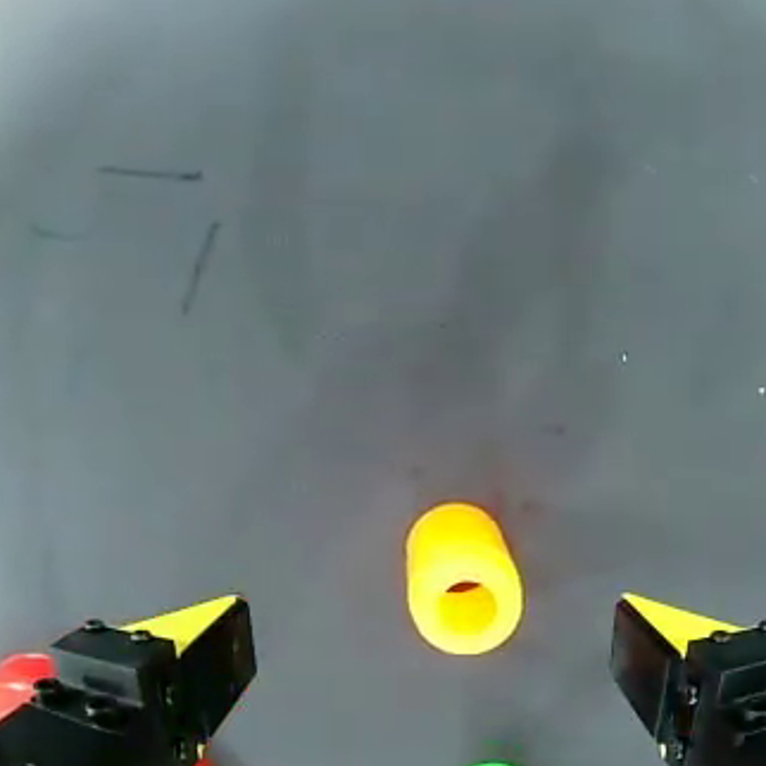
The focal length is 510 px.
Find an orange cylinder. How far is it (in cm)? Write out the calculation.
Position in the image: (460, 569)
Opposite edges: (407, 578), (519, 578)
Size in pixels = 519 - 407 = 112 px
Real size ≈ 2.7 cm
Distance from the camera = focal length · real size / size in pixels = 510 · 2.7 / 112 = 12.3 cm
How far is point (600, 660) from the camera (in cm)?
16.6
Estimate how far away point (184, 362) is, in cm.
16.0
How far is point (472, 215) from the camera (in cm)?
16.0
